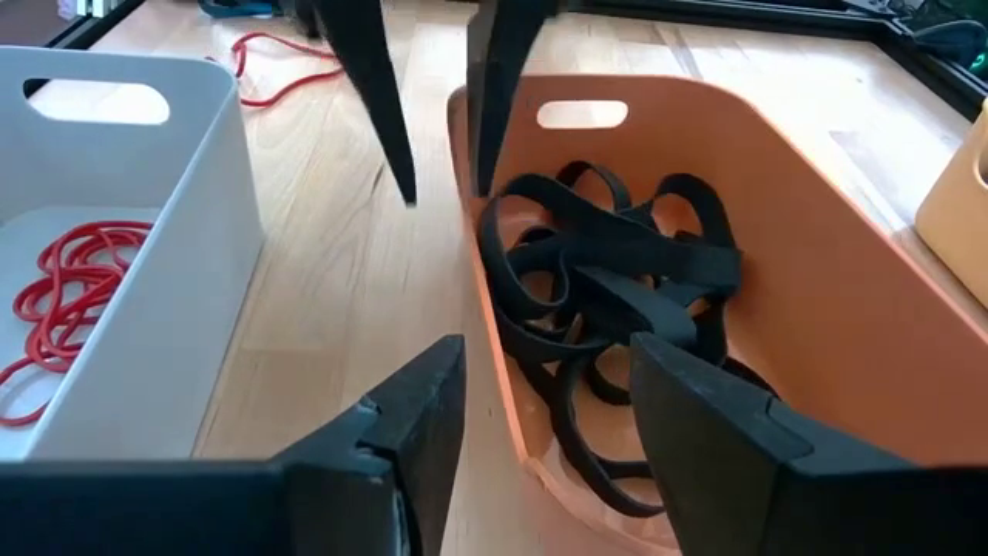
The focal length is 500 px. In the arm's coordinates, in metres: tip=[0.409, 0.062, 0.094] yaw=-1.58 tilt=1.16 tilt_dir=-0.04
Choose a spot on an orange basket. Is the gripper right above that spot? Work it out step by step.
Orange basket: pixel (849, 331)
Spot straight below the gripper: (498, 522)
Offset right in the image ≈ 0.132 m
Offset up in the image ≈ 0.058 m
Image right, in the arm's axes = (cos(yaw), sin(yaw)) = (cos(-1.58), sin(-1.58)) = (-0.009, -1.000)
Image up, in the arm's axes = (-sin(yaw), cos(yaw)) = (1.000, -0.009)
Move = offset right × image right + offset up × image up = 0.132 × (-0.009, -1.000) + 0.058 × (1.000, -0.009) = (0.057, -0.133) m
Target = tip + move = (0.409, 0.062) + (0.057, -0.133) = (0.466, -0.071) m
Distance to move = √(0.057² + (-0.133)²) = 0.145 m
Lined up (within 0.02 m)? 0.145 ≥ 0.02, so no
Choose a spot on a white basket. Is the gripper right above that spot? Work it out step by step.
White basket: pixel (87, 172)
Spot straight below the gripper: (498, 522)
Offset right in the image ≈ -0.201 m
Offset up in the image ≈ 0.141 m
Image right, in the arm's axes = (cos(yaw), sin(yaw)) = (cos(-1.58), sin(-1.58)) = (-0.009, -1.000)
Image up, in the arm's axes = (-sin(yaw), cos(yaw)) = (1.000, -0.009)
Move = offset right × image right + offset up × image up = -0.201 × (-0.009, -1.000) + 0.141 × (1.000, -0.009) = (0.143, 0.200) m
Target = tip + move = (0.409, 0.062) + (0.143, 0.200) = (0.552, 0.262) m
Distance to move = √(0.143² + 0.200²) = 0.246 m
Lined up (within 0.02 m)? 0.246 ≥ 0.02, so no
